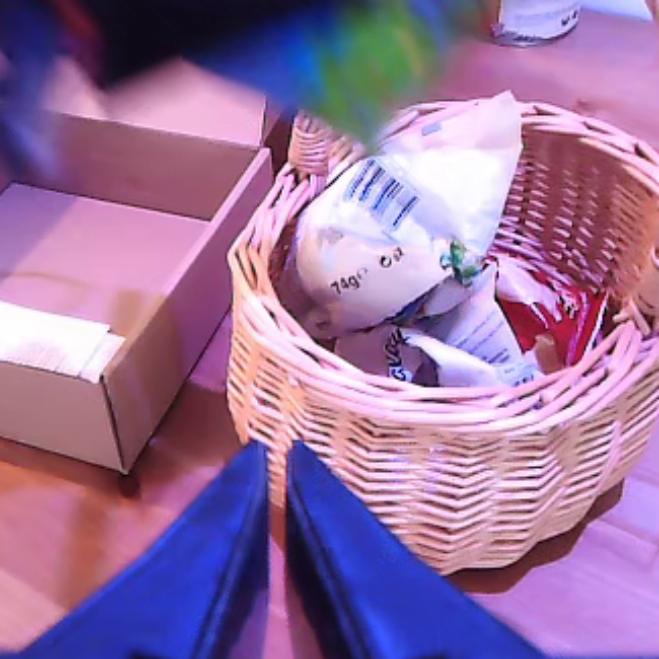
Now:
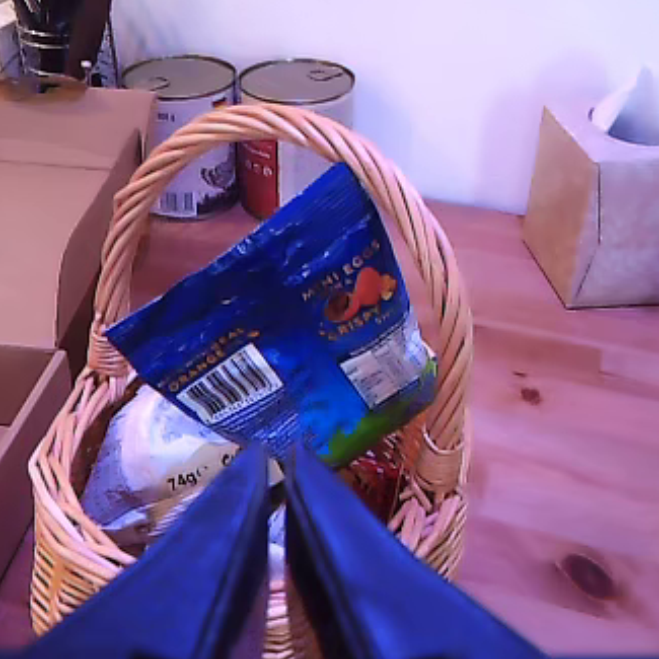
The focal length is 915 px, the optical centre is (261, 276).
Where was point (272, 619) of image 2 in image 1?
[478, 411]
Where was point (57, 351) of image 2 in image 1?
[262, 149]
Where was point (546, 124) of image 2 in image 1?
out of view
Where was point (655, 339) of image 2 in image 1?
out of view
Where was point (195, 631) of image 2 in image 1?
on the gripper
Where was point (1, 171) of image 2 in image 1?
out of view
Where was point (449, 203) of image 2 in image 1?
out of view
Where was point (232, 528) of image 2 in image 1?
on the gripper
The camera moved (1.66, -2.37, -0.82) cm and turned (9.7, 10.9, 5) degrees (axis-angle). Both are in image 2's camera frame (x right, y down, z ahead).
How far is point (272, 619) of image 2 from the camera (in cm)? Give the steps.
Match in image 1: (478, 411)
Lens distortion: small
Without the rotation = (478, 411) rotated by (-9.7, -10.9, -5) degrees = (322, 557)
Disparity in y = 557 - 619 = -62 px
Pixels from centre = 557 - 276 = 281 px
Depth = (focal length · move down - pixels from centre · move ahead) / disparity = (915 · (-2.37) - 281 · (-0.82)) / (-62) = (-2168.55 - (-230.42)) / (-62) = -1938.13 / (-62) = 31.3 cm
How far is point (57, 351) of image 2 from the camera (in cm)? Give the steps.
Match in image 1: (262, 149)
Lens distortion: small
Without the rotation = (262, 149) rotated by (-9.7, -10.9, -5) degrees = (82, 312)
Disparity in y = 312 - 351 = -39 px
Pixels from centre = 312 - 276 = 36 px
Depth = (focal length · move down - pixels from centre · move ahead) / disparity = (915 · (-2.37) - 36 · (-0.82)) / (-39) = (-2168.55 - (-29.52)) / (-39) = -2139.03 / (-39) = 54.8 cm
